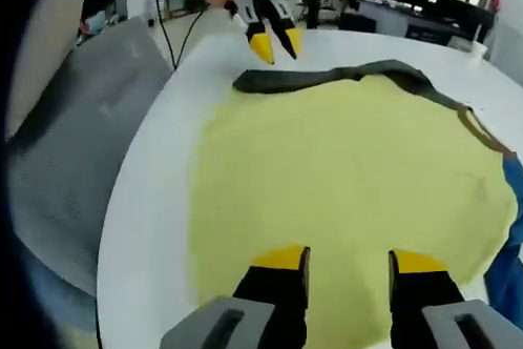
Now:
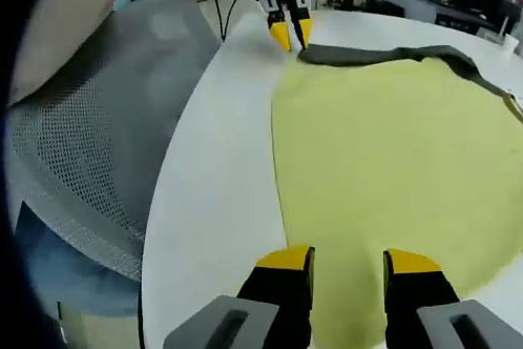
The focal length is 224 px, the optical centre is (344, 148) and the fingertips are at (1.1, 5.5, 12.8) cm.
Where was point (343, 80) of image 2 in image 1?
[287, 103]
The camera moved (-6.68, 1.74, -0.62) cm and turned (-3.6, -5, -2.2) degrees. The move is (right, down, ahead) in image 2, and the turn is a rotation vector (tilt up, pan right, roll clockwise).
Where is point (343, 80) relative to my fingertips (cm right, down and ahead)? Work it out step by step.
In image 1: (287, 103)
Lens distortion: too large to triangulate
Estimated depth ≈ 28.7 cm
Right of the camera ≈ -0.1 cm
Down from the camera ≈ -9.0 cm
Offset = (right, down, depth) - fingertips = (-0.1, -9.0, 28.7) - (1.1, 5.5, 12.8) = (-1.2, -14.5, 15.9) cm
Between the fingers? no
